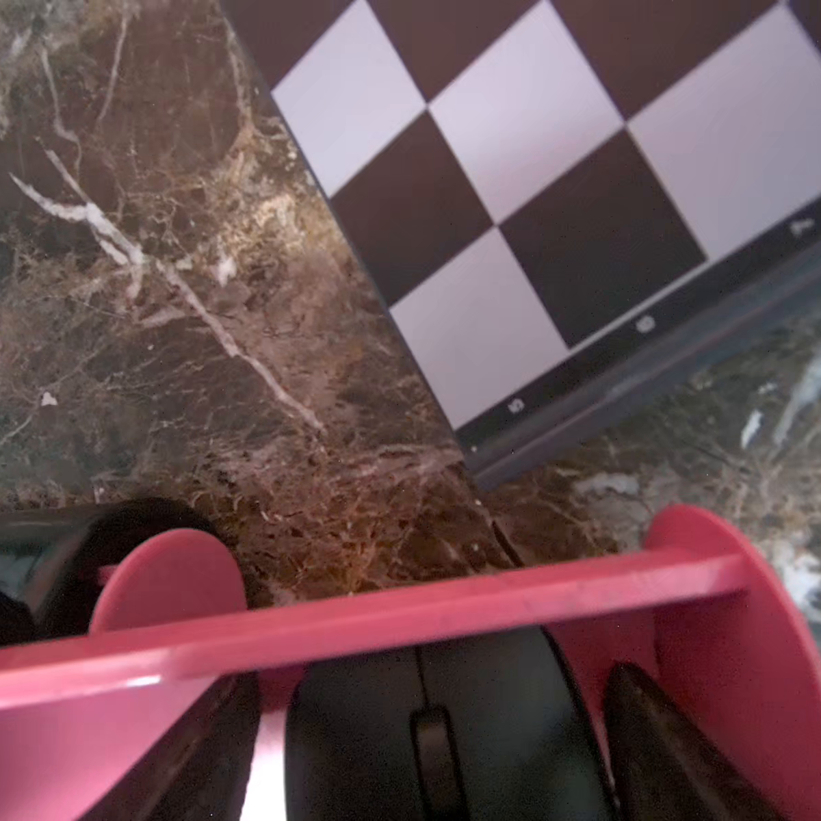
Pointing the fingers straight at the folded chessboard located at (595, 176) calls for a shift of 30 millimetres to the right and 88 millimetres up.
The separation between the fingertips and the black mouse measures 21 millimetres.
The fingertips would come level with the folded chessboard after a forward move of 33 millimetres.
